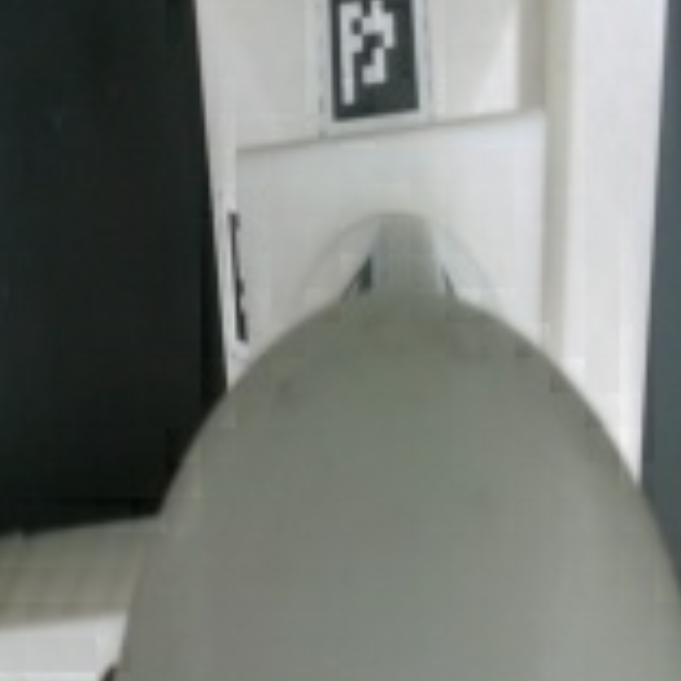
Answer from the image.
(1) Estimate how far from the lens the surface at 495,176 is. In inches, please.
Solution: Depth: 5.1 inches.
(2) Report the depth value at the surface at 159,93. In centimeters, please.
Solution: It's about 18.7 centimeters away.
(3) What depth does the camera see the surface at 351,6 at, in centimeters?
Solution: That's 17.6 centimeters.
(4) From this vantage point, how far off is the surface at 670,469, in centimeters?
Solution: It's about 21.0 centimeters away.
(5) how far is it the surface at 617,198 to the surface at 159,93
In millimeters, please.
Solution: approx 119 millimeters
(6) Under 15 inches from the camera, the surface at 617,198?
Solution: Yep
